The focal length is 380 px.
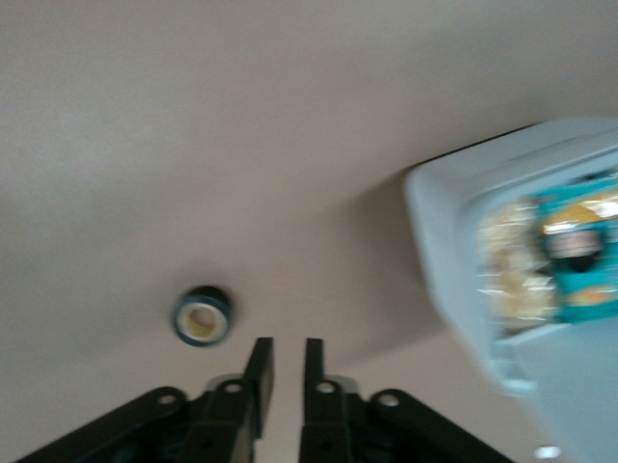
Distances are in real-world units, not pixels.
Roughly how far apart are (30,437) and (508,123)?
52.0cm

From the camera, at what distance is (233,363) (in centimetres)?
35.2

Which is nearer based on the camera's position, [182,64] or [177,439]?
[177,439]

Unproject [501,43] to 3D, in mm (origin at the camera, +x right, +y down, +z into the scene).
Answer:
(141, -142, 275)

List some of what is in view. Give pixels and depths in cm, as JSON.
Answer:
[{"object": "tape roll", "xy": [201, 314], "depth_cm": 33.0}]

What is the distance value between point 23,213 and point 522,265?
0.370 m

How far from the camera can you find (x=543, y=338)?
260 mm

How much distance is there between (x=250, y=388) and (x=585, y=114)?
334 mm

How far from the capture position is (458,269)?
23.9 cm

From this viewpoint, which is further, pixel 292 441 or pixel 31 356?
pixel 292 441

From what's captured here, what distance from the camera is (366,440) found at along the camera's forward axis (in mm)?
109

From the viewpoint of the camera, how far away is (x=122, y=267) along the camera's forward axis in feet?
1.014

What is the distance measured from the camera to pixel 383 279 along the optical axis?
334 mm

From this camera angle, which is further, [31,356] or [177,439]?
[31,356]

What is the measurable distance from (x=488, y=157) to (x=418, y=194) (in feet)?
0.184

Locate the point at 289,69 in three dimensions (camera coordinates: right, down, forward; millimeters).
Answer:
(-16, -119, 268)

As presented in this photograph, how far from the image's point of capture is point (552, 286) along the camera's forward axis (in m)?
0.257

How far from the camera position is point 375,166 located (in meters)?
0.299
